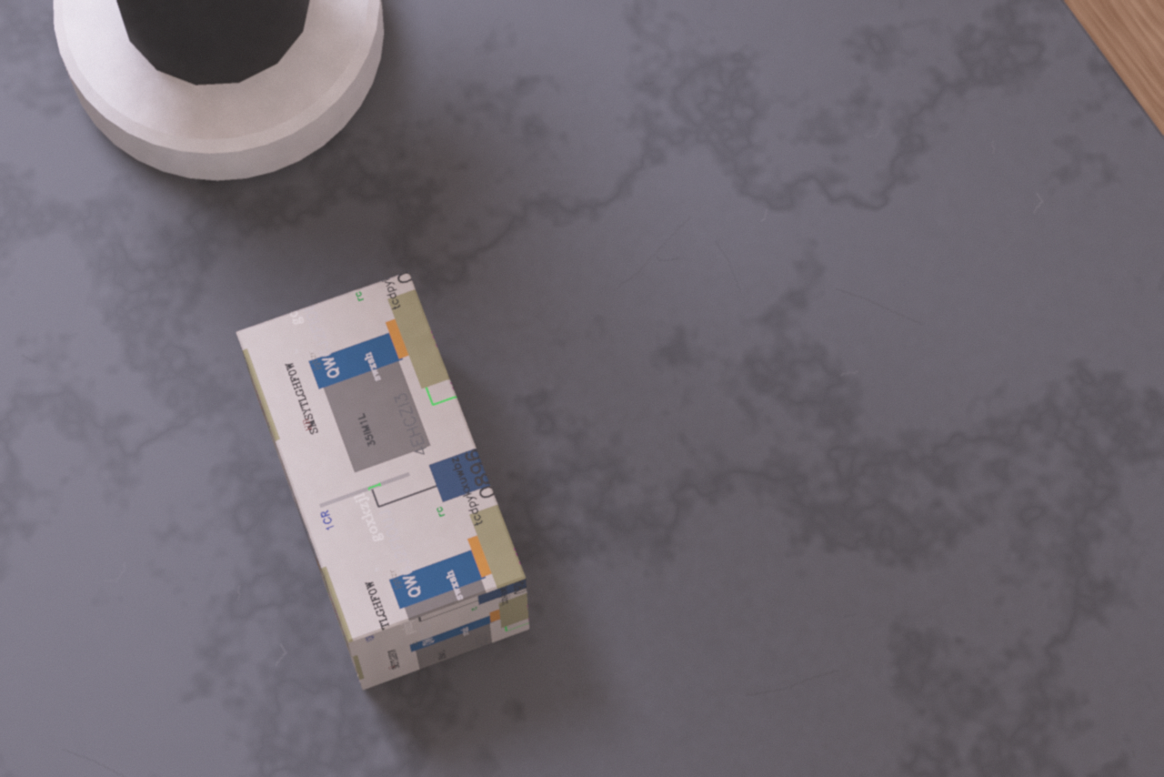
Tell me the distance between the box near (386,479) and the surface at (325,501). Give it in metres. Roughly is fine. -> 0.02 metres
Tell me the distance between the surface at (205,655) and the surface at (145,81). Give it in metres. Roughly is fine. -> 0.22 metres
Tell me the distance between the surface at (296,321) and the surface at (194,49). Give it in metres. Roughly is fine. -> 0.12 metres
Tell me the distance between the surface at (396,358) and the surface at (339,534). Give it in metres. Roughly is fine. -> 0.07 metres
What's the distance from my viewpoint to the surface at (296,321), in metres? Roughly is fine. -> Depth: 1.11 metres.
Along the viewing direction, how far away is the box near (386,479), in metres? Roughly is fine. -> It's about 1.10 metres away.
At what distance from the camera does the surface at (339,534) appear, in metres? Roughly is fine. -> The surface at (339,534) sits about 1.09 metres away.
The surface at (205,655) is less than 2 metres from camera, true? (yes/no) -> Yes
